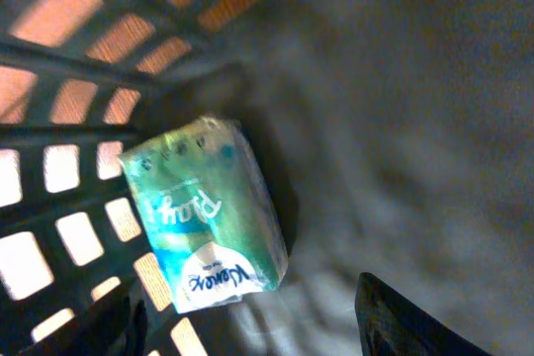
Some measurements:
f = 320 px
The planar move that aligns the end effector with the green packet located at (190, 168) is 2 centimetres to the left and 2 centimetres up.
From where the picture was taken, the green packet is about 13 centimetres away.
